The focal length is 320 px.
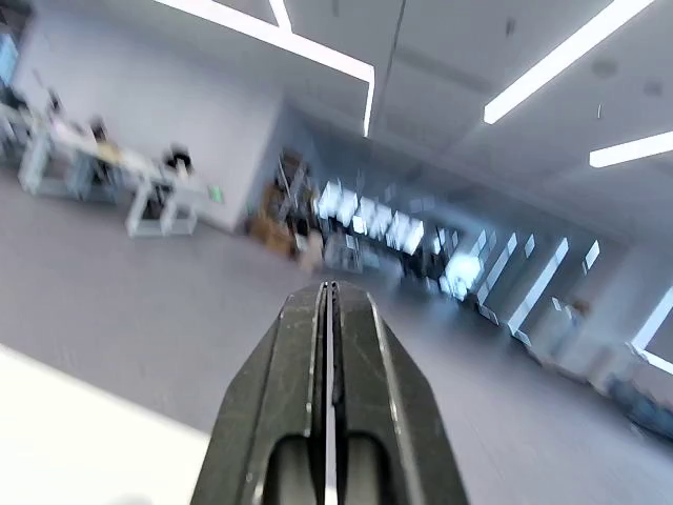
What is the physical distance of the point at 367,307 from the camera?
0.078 metres

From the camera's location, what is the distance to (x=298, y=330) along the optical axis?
0.234 feet
